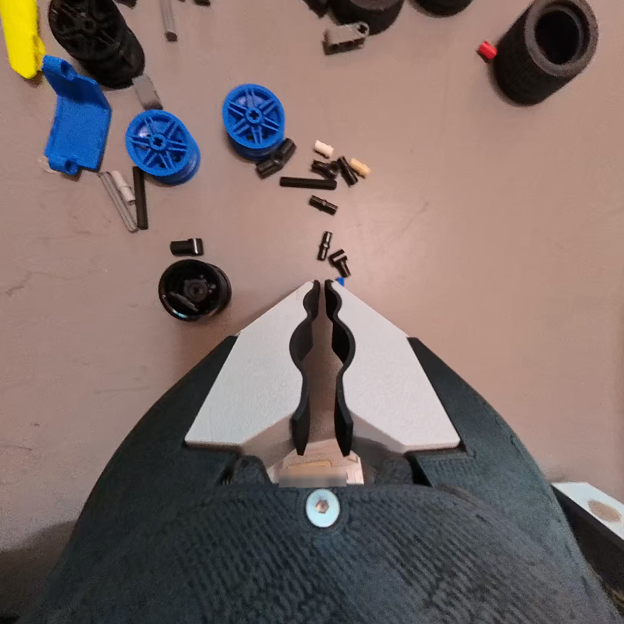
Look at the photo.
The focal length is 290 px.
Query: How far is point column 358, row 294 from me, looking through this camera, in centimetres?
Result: 16.9 cm
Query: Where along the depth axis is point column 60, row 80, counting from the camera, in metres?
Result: 0.137 m
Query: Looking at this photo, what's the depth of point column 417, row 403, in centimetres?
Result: 7.2 cm
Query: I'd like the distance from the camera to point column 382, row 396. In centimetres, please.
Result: 7.4 cm
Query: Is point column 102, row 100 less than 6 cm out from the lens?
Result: no
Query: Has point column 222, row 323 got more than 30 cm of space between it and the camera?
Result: no
